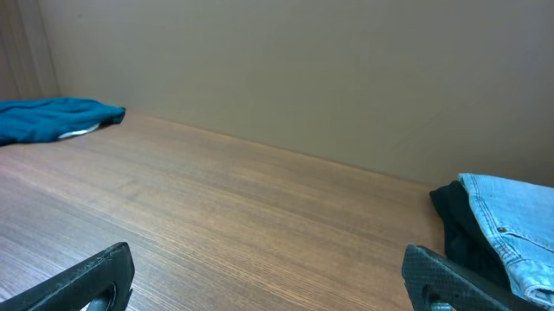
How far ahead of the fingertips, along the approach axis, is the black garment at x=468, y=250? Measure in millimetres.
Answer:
209
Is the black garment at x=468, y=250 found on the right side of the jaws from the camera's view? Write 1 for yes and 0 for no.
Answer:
1
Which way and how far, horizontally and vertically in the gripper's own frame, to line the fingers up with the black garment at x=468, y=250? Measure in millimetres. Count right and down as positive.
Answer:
[253, 194]
